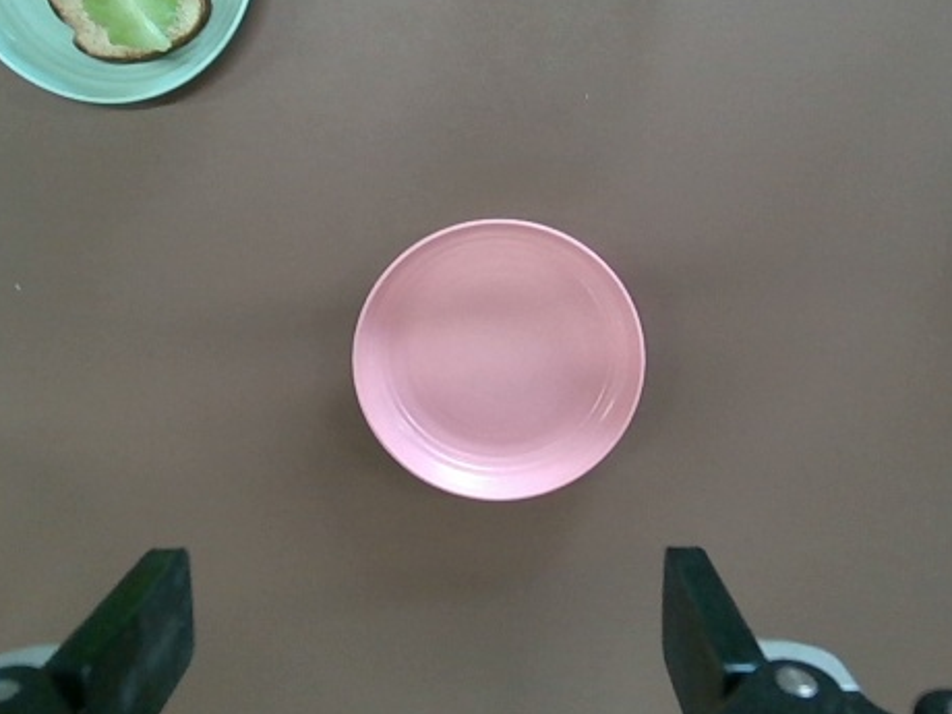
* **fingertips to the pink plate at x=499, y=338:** 0.400 m
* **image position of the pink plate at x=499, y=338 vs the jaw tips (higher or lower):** higher
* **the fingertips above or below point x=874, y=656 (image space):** above
